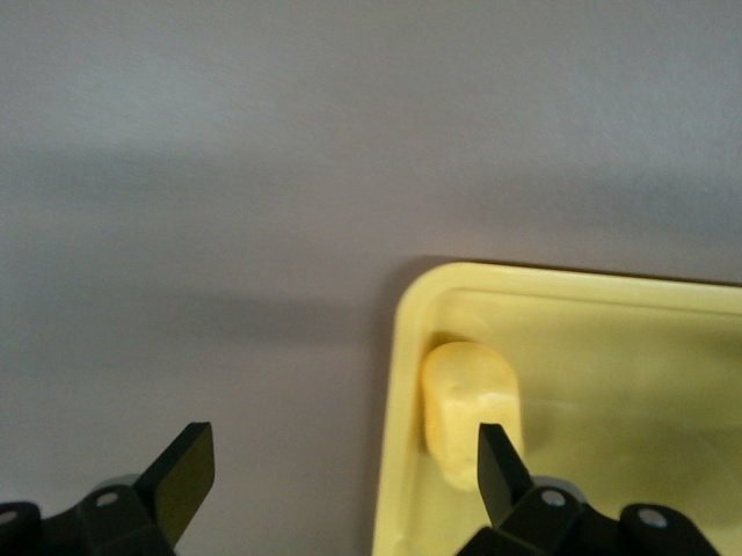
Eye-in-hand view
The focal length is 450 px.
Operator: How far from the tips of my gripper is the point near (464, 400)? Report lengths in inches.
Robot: 3.7 inches
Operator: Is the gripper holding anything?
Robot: The gripper is open and doesn't appear to be holding anything, though its right finger overlaps the yellow object in view.
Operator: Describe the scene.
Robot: A yellow tray with a rounded corner sits on a plain grey surface, with a smooth, rounded yellow object inside it near the left edge. Two black gripper fingers come in from the bottom of the view, one over the grey surface and the other over the tray.
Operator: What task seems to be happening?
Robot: The robot seems to be either picking up a yellow object from a tray or placing it there, but a single photo doesn't show which.
